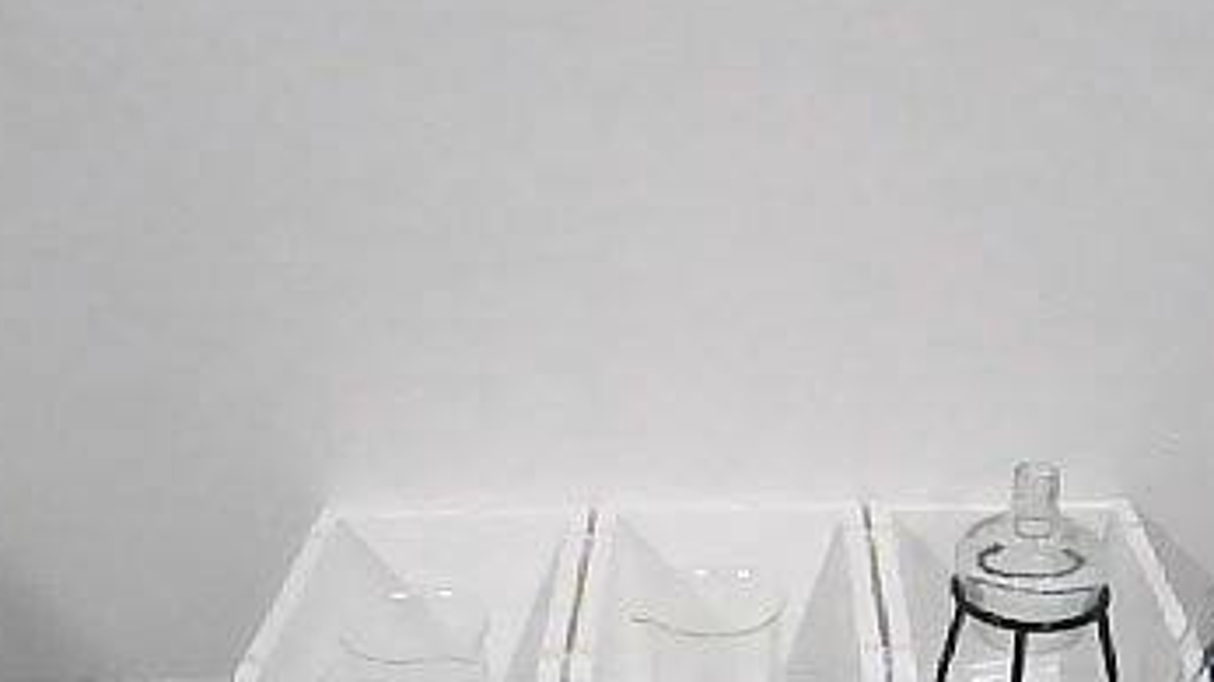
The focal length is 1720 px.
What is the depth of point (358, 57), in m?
0.89
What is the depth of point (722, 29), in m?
0.89
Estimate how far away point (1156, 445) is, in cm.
99.4
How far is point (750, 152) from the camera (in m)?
0.92
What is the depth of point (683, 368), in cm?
96.9
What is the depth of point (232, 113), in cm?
90.5
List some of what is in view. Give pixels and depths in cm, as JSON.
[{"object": "round glass flask", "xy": [1037, 561], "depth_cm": 89.4}, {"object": "black wire tripod stand", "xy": [1016, 662], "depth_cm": 101.8}, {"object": "small glass tube", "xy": [1194, 666], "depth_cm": 83.7}]
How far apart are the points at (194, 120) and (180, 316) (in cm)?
10.7
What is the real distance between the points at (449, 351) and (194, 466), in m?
0.17
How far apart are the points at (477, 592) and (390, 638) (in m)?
0.06
